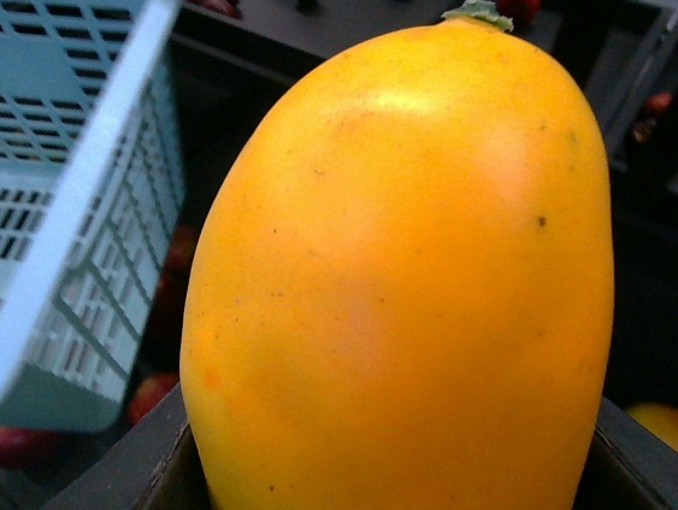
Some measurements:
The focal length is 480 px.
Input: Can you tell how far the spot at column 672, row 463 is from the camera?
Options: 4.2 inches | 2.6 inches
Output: 2.6 inches
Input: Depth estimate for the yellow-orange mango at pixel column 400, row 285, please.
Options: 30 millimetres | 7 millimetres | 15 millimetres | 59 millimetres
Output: 59 millimetres
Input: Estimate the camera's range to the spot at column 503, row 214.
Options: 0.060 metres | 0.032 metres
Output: 0.060 metres
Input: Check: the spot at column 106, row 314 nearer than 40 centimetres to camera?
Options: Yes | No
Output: Yes
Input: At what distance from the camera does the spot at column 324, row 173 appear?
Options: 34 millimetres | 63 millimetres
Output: 63 millimetres
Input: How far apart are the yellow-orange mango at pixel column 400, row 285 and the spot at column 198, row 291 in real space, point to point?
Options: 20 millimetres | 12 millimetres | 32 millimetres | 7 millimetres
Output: 32 millimetres
